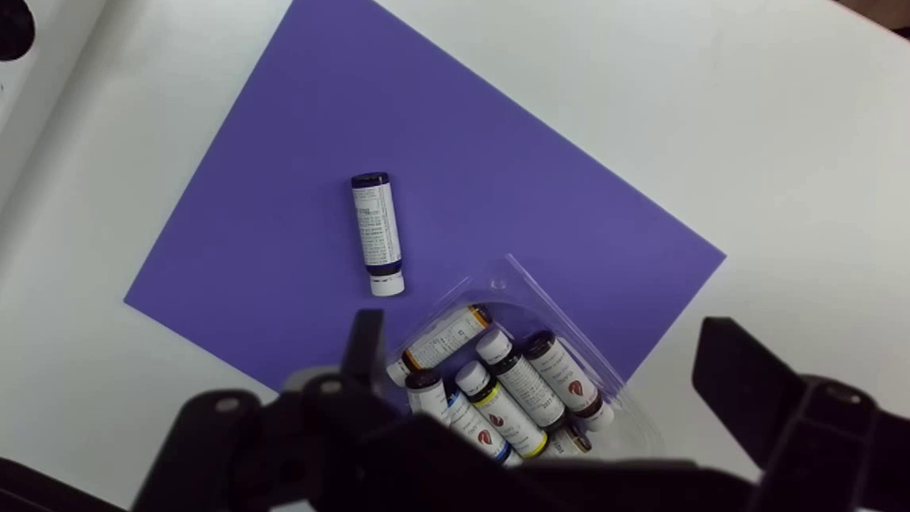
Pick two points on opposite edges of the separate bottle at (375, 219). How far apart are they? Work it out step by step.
Actual size ~ 7.9 cm
Endpoints: (368, 174), (389, 296)
Apparent size = sqrt((389 - 368)**2 + (296 - 174)**2) = 124 px
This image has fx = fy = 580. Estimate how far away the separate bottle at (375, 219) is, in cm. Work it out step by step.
Distance = focal length * actual size / apparent size = 580 * 7.9 / 124 = 37.0 cm
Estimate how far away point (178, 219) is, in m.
0.389
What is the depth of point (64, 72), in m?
0.357
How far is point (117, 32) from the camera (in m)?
0.359
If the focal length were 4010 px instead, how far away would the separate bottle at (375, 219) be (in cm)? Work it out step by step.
Distance = focal length * actual size / apparent size = 4010 * 7.9 / 124 = 255.5 cm
